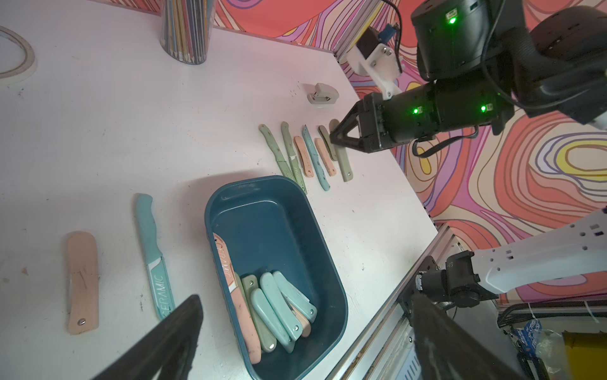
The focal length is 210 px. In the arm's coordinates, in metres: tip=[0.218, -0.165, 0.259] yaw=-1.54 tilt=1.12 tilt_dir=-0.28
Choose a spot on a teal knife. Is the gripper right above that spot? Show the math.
Teal knife: pixel (146, 224)
Going straight down, the gripper lands at: (204, 322)
Error right in the picture ~ -0.095 m
Error up in the picture ~ 0.100 m
Picture right, in the arm's axes = (cos(yaw), sin(yaw)) = (cos(-1.54), sin(-1.54)) = (0.031, -1.000)
Picture up, in the arm's axes = (-sin(yaw), cos(yaw)) = (1.000, 0.031)
Move = error right * picture right + error up * picture up = -0.095 * (0.031, -1.000) + 0.100 * (1.000, 0.031) = (0.097, 0.098) m
Goal = tip + move = (0.218, -0.165) + (0.097, 0.098) = (0.315, -0.067) m
Length of the move = sqrt(0.097**2 + 0.098**2) = 0.138 m
Lined up (within 0.02 m)? 0.138 >= 0.02, so no
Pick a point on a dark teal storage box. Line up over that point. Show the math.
Dark teal storage box: pixel (260, 214)
Going straight down, the gripper lands at: (204, 322)
Error right in the picture ~ 0.055 m
Error up in the picture ~ 0.148 m
Picture right, in the arm's axes = (cos(yaw), sin(yaw)) = (cos(-1.54), sin(-1.54)) = (0.031, -1.000)
Picture up, in the arm's axes = (-sin(yaw), cos(yaw)) = (1.000, 0.031)
Move = error right * picture right + error up * picture up = 0.055 * (0.031, -1.000) + 0.148 * (1.000, 0.031) = (0.150, -0.050) m
Goal = tip + move = (0.218, -0.165) + (0.150, -0.050) = (0.368, -0.215) m
Length of the move = sqrt(0.150**2 + (-0.050)**2) = 0.158 m
Lined up before the move (within 0.02 m)? 0.158 >= 0.02, so no
